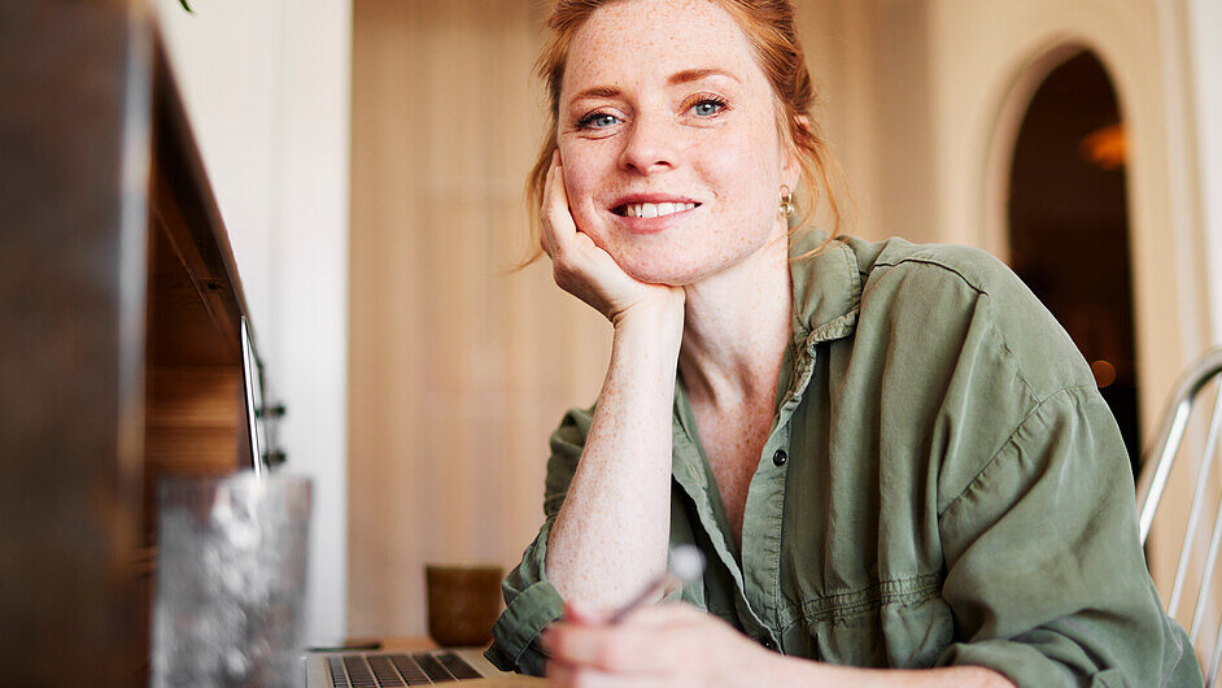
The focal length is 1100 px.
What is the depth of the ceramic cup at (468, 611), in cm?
143.9
